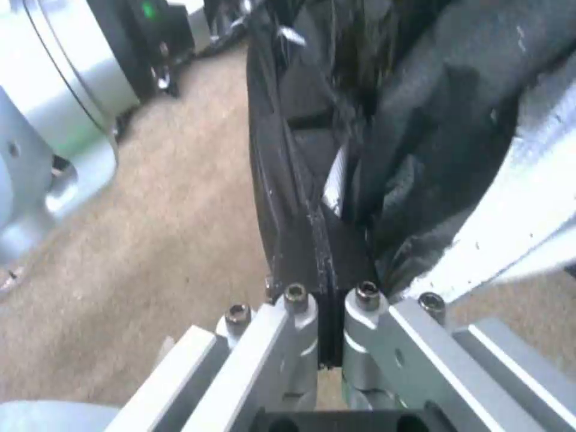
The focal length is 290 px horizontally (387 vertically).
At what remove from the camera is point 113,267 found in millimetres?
680

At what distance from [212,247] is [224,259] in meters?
0.040

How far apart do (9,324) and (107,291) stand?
0.760 ft

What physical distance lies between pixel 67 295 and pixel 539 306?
96.6cm

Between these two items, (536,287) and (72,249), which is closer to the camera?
(536,287)

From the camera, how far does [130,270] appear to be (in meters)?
0.668

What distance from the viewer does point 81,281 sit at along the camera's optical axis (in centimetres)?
68.0

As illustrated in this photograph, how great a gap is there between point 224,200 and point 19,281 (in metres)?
0.528

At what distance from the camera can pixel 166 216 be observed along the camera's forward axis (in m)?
0.712

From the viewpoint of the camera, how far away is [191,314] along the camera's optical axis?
0.591 meters

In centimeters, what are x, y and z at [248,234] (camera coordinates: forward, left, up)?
(64.1, 9.2, -3.1)

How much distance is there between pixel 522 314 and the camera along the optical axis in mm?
495

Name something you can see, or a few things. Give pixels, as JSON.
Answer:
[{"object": "bag", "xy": [300, 198]}]

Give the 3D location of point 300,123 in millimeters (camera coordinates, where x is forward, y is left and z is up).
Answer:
(153, -6, 36)

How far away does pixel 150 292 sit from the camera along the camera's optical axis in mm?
632

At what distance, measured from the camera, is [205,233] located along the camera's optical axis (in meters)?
0.666
